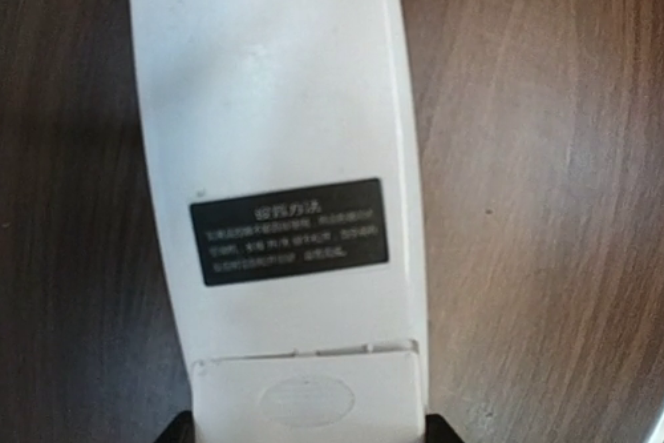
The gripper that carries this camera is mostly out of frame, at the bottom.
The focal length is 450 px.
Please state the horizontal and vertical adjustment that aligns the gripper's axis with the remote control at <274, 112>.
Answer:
0.7 centimetres to the left and 6.9 centimetres up
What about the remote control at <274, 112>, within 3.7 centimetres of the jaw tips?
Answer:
No
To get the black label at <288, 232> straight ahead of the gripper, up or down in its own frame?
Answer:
Up
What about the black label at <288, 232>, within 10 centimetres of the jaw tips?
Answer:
Yes
